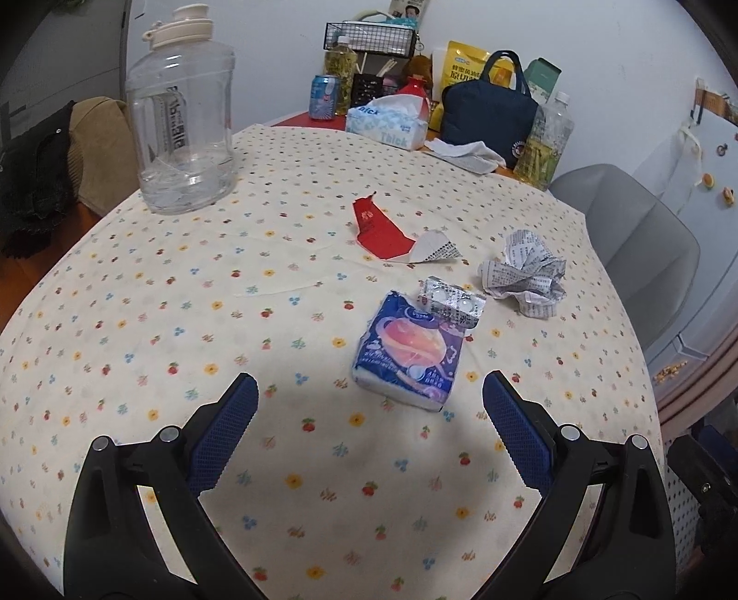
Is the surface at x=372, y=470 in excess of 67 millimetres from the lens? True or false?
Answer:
true
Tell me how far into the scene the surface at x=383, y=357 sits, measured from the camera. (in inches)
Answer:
5.8 inches, roughly.
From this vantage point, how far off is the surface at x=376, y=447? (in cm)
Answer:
Close to 13.2 centimetres.
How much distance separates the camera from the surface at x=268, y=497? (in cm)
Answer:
10.3 centimetres or so.
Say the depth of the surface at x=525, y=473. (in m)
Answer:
Roughly 0.066 metres from the viewpoint.
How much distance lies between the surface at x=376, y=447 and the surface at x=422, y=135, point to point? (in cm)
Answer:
roughly 51.7 centimetres
